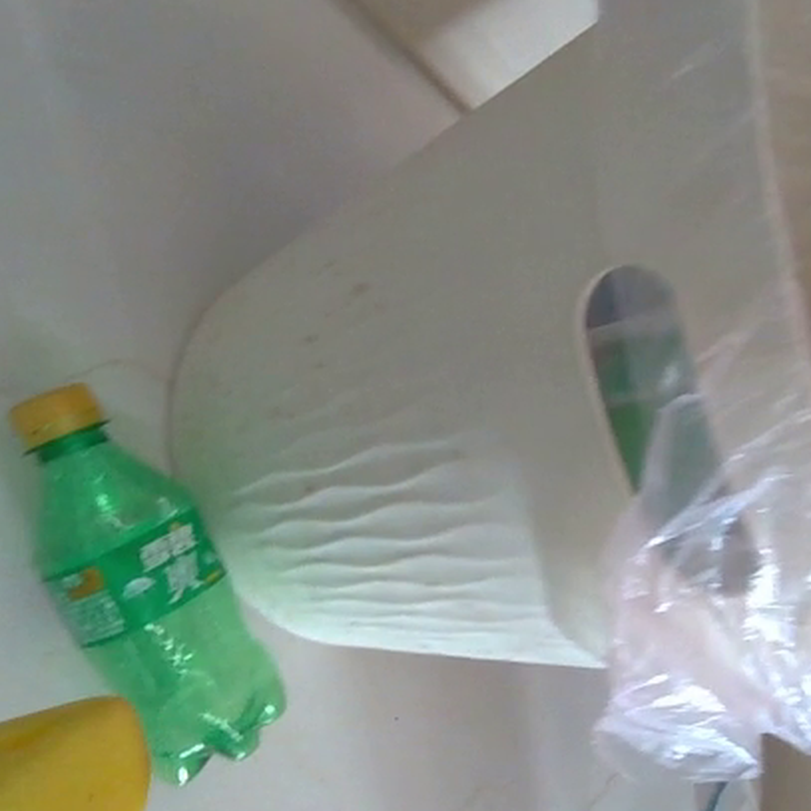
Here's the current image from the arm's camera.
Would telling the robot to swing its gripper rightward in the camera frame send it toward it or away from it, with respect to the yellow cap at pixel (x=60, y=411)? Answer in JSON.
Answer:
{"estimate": "away from it"}
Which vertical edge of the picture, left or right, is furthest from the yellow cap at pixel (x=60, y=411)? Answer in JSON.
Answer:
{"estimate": "right"}
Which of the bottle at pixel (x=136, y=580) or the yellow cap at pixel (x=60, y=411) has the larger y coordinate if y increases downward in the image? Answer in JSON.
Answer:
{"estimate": "the bottle"}
